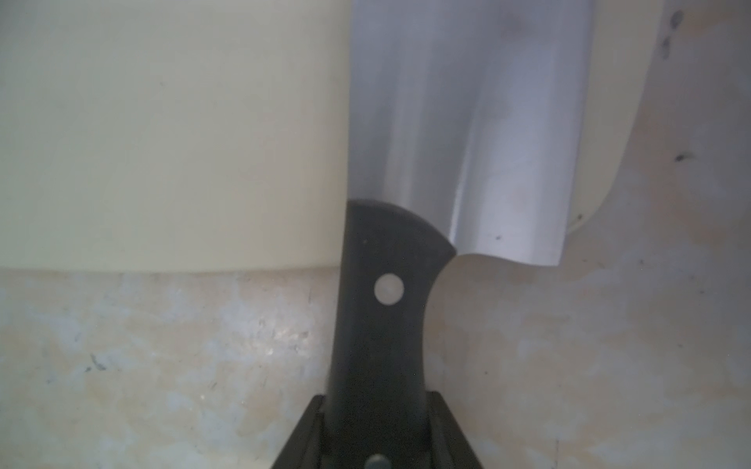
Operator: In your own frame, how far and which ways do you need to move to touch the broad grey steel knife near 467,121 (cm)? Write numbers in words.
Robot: three centimetres to the right, eight centimetres up, two centimetres forward
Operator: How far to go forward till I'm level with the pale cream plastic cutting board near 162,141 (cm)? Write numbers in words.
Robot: three centimetres
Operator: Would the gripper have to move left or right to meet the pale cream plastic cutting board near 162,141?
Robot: left
